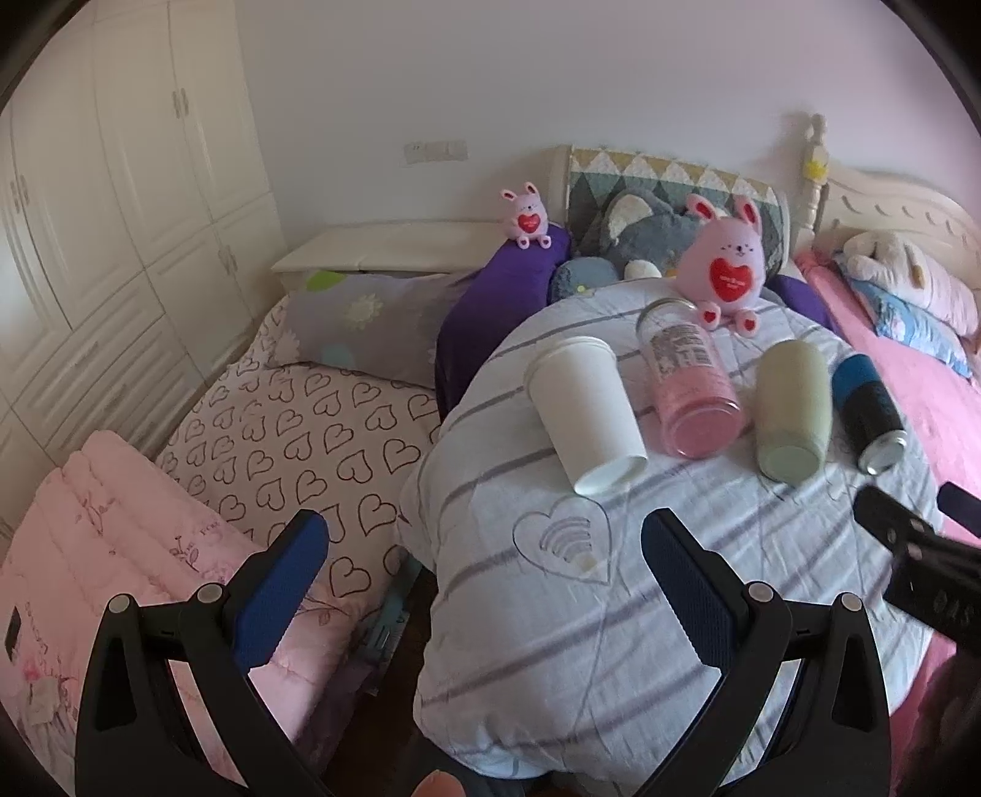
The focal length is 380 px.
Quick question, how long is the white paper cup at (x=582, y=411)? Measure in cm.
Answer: Approximately 11.1 cm.
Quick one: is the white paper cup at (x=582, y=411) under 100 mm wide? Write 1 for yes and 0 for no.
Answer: 1
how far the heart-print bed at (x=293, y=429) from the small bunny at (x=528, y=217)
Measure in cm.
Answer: approx 80.4 cm
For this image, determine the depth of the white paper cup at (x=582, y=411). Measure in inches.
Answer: About 9.2 in.
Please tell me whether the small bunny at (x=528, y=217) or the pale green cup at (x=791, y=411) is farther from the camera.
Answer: My answer is the small bunny.
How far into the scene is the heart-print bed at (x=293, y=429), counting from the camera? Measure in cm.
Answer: It's 90.9 cm away.
